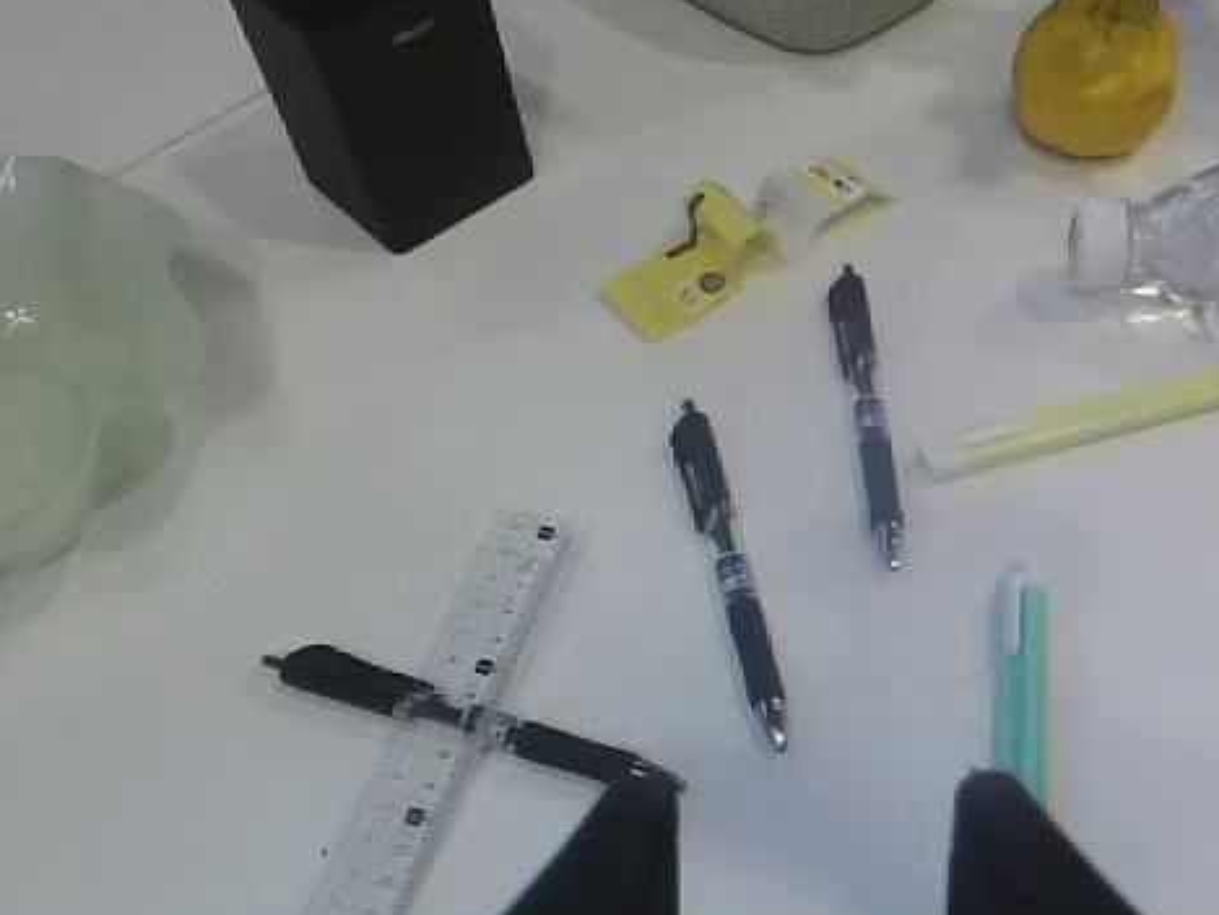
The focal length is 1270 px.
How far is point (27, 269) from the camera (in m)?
0.512
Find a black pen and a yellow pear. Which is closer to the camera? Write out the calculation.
Black pen: pixel (697, 461), depth: about 45.5 cm
Yellow pear: pixel (1095, 63), depth: about 51.0 cm
Compare the depths: 45.5 < 51.0
Closer to the camera: black pen
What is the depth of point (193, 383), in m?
0.502
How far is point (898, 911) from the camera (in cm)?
36.7
